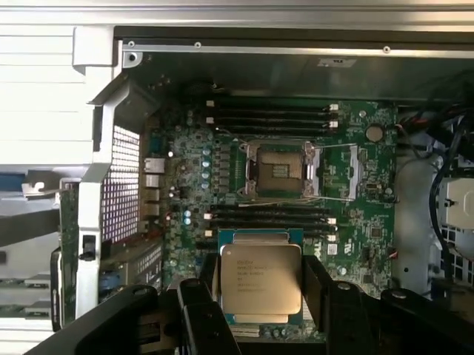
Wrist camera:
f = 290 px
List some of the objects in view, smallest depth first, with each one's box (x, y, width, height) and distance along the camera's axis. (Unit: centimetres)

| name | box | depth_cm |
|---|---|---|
| metal CPU socket | [221, 244, 80, 71] | 13.2 |
| green expansion card | [59, 183, 20, 142] | 32.5 |
| black RAM slot | [210, 219, 125, 14] | 35.8 |
| black RAM slot | [216, 126, 117, 12] | 36.0 |
| black RAM slot | [304, 230, 24, 9] | 36.0 |
| black RAM slot | [207, 109, 131, 12] | 36.1 |
| black RAM slot | [207, 101, 124, 14] | 36.1 |
| green expansion card | [146, 97, 251, 244] | 36.2 |
| black RAM slot | [213, 117, 117, 12] | 36.2 |
| black RAM slot | [211, 216, 121, 12] | 36.2 |
| metal CPU socket | [238, 140, 83, 59] | 36.3 |
| black RAM slot | [210, 204, 121, 11] | 36.3 |
| black RAM slot | [196, 240, 22, 11] | 36.4 |

